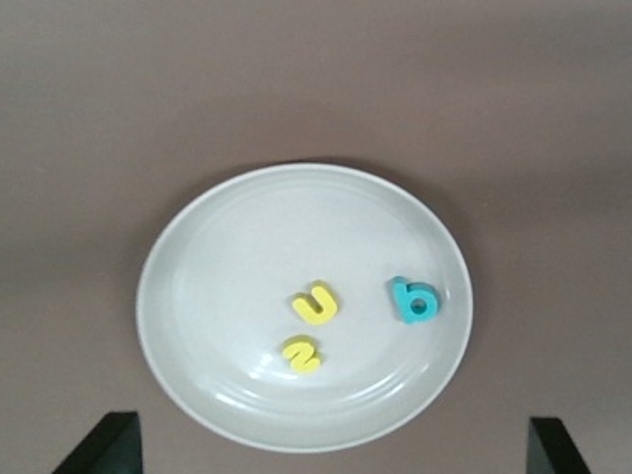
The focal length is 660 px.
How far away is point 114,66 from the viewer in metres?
0.360

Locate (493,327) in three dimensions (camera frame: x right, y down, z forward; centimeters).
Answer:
(11.7, 6.0, 42.7)

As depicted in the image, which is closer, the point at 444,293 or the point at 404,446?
the point at 444,293

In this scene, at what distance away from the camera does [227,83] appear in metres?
0.363

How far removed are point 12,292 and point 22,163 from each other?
84 mm

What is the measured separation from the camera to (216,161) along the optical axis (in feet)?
1.253

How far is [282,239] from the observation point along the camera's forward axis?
1.307ft

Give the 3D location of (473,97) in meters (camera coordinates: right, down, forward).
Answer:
(0.090, -0.080, 0.364)

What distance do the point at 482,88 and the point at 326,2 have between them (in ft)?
0.327

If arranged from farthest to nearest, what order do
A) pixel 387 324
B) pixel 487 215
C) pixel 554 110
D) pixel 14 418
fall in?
pixel 14 418, pixel 387 324, pixel 487 215, pixel 554 110

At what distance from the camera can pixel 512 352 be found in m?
0.435

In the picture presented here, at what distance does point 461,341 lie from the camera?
1.335 ft

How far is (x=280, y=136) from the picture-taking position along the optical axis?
37.5cm

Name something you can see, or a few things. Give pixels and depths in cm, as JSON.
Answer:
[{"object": "beige plate", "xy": [224, 292], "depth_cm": 41.3}]

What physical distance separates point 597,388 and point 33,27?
41.8 centimetres

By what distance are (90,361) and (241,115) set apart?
19.1cm

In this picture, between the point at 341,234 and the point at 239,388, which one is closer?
the point at 341,234

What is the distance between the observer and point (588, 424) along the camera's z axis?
18.09 inches
